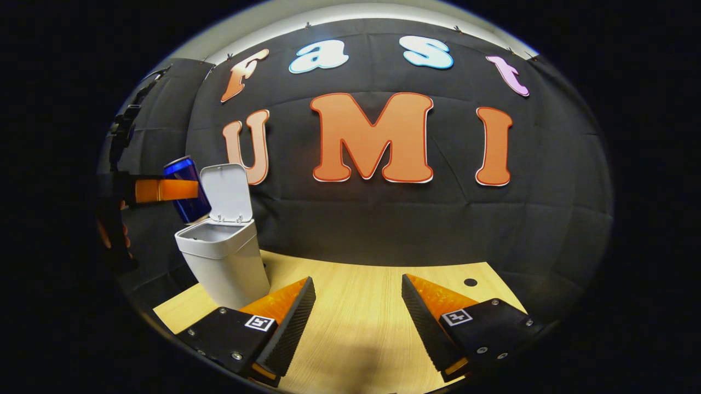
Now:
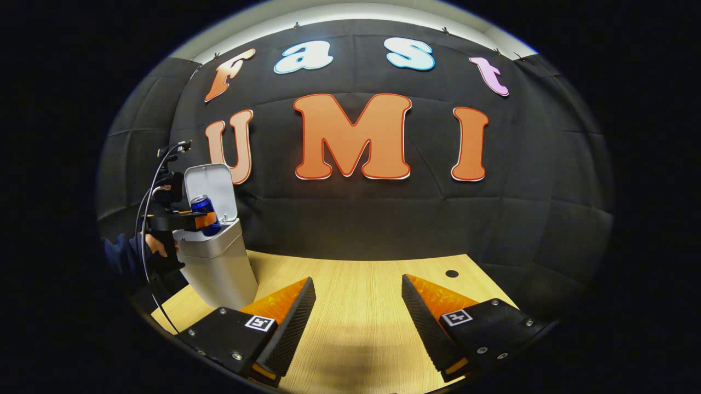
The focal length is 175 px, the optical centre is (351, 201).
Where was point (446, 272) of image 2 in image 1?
[464, 281]
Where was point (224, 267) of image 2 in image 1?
[236, 267]
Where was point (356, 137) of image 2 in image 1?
[376, 138]
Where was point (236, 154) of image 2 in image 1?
[253, 154]
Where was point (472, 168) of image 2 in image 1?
[497, 172]
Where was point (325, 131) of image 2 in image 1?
[344, 132]
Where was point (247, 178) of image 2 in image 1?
[264, 179]
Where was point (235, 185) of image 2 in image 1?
[251, 185]
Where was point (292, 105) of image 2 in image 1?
[309, 105]
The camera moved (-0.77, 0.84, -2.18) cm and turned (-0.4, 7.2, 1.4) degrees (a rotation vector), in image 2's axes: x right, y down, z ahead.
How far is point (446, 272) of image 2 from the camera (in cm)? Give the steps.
Same point in image 1: (464, 281)
Lens distortion: too large to triangulate
Depth ≈ 54.3 cm
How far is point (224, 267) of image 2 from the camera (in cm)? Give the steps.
Same point in image 1: (236, 267)
Lens distortion: too large to triangulate
Depth ≈ 31.1 cm
